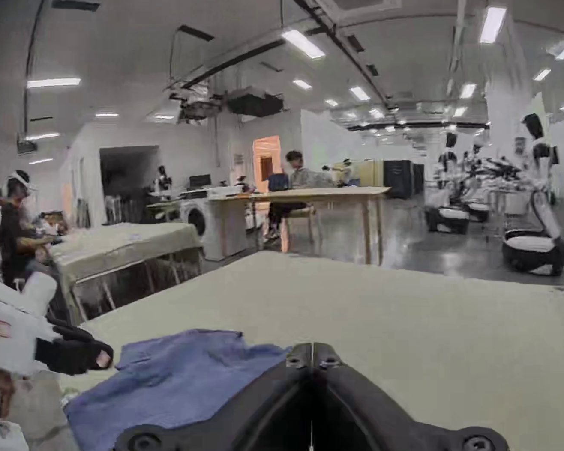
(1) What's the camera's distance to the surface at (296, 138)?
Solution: 700.1 cm
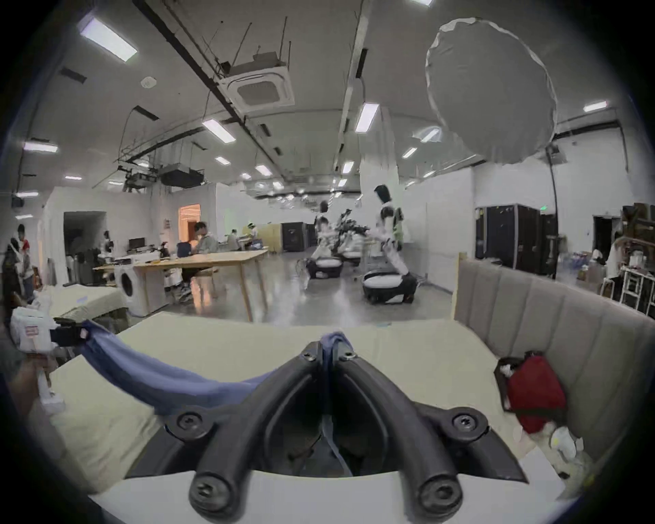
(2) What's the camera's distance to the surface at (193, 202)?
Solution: 601.1 cm
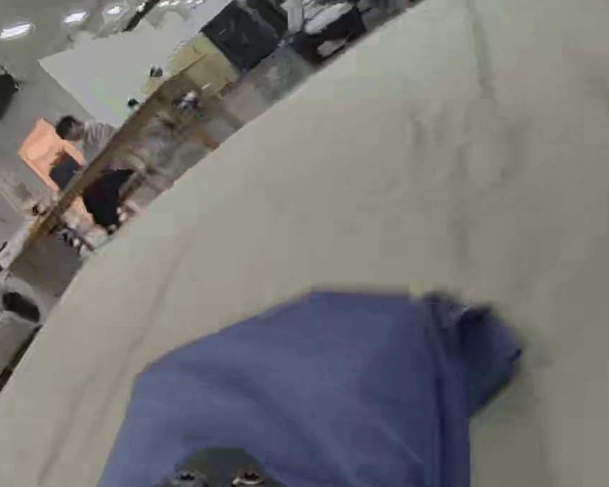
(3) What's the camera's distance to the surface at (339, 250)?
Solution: 32.2 cm
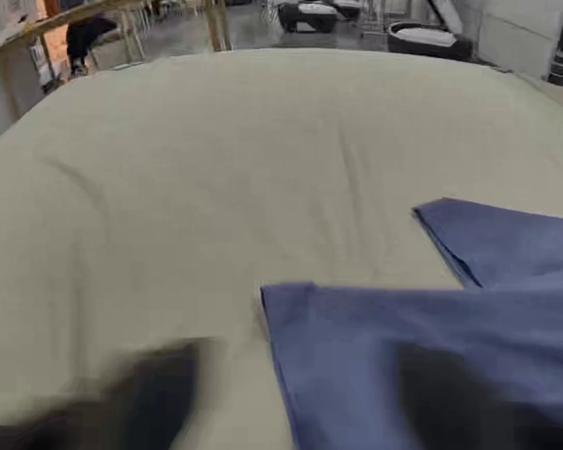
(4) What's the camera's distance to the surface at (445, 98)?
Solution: 48.1 cm
